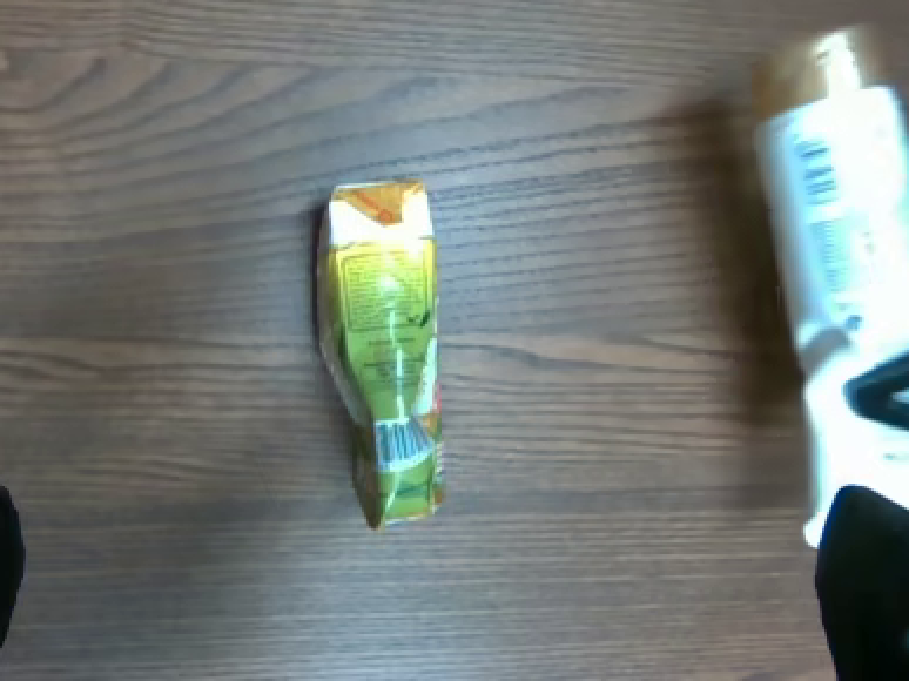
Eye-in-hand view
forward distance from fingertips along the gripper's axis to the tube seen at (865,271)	19 centimeters
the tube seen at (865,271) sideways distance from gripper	right by 18 centimeters
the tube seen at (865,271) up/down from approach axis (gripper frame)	down by 6 centimeters
